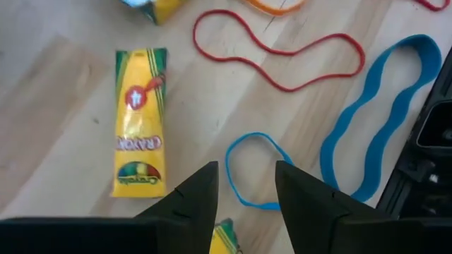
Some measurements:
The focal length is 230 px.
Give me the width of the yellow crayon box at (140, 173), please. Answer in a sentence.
Width-wise, the yellow crayon box at (140, 173) comes in at 2.6 centimeters.

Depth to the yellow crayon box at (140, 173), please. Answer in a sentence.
The distance from the camera to the yellow crayon box at (140, 173) is 13.6 centimeters.

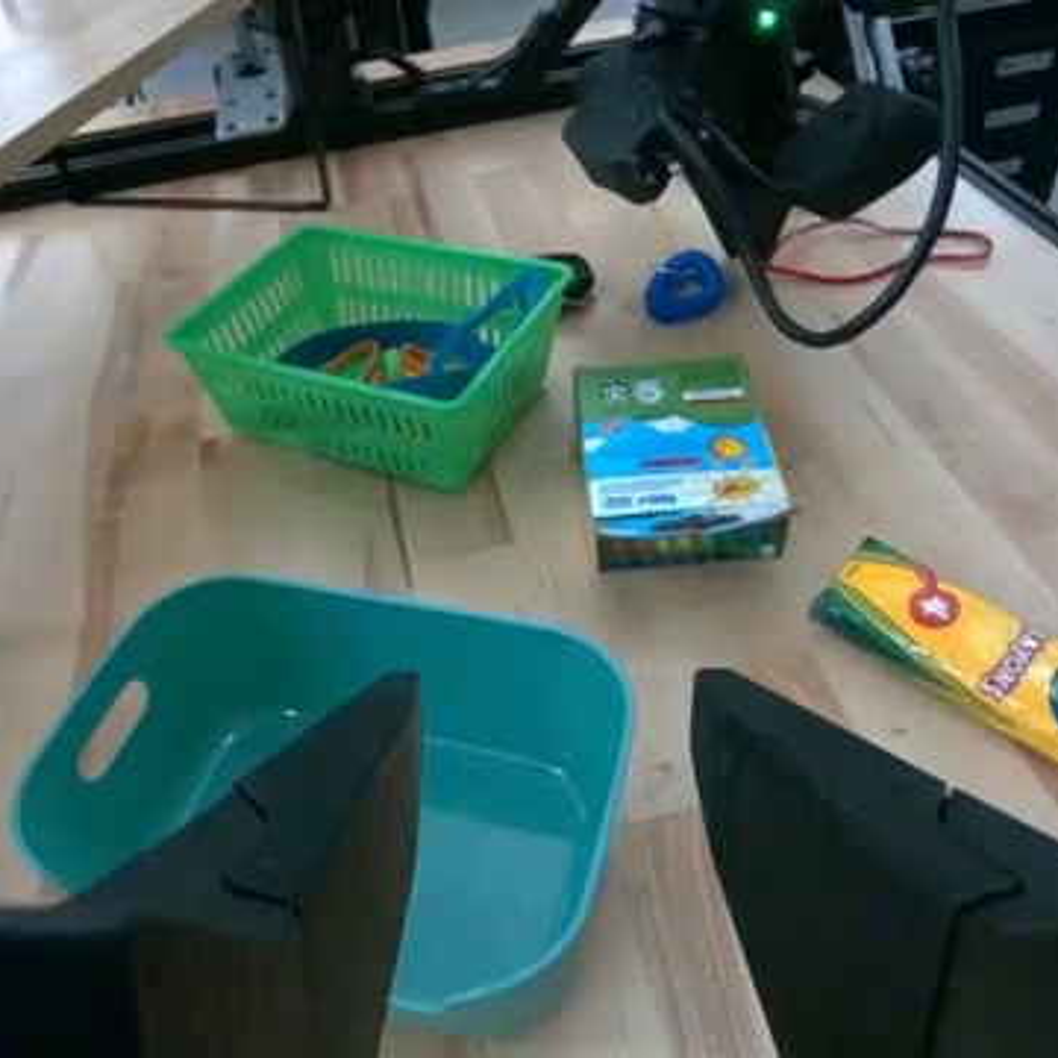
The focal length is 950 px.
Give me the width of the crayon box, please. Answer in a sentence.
Width-wise, the crayon box comes in at 7.2 centimeters.

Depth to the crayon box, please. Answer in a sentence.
The distance from the camera to the crayon box is 35.2 centimeters.

